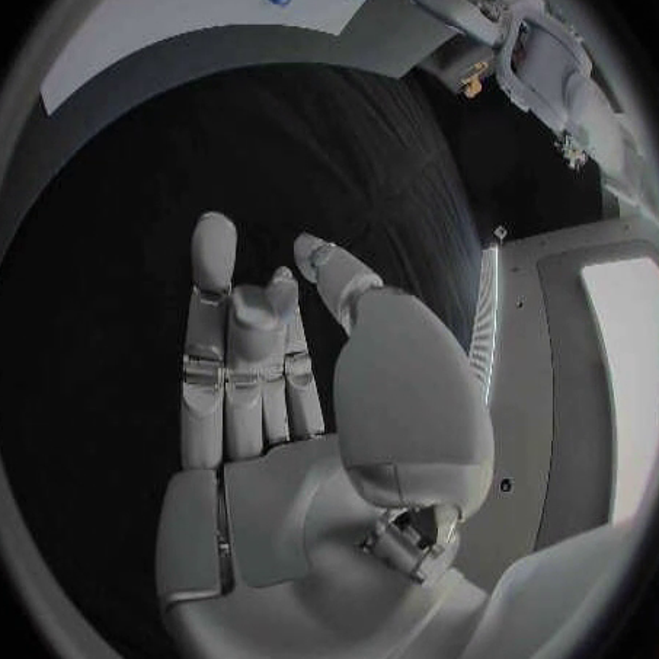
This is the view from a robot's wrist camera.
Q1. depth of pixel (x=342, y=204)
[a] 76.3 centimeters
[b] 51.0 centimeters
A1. [a] 76.3 centimeters

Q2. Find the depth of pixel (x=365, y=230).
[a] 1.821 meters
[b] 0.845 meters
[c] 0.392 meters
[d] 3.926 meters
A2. [b] 0.845 meters

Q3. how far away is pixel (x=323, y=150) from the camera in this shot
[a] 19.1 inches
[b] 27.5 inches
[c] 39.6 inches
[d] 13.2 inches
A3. [b] 27.5 inches

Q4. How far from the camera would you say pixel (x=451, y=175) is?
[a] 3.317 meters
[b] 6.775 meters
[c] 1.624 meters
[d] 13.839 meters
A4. [c] 1.624 meters

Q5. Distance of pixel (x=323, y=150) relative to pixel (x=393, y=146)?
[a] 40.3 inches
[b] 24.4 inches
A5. [b] 24.4 inches

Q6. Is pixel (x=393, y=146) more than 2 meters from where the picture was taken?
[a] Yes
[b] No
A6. [b] No

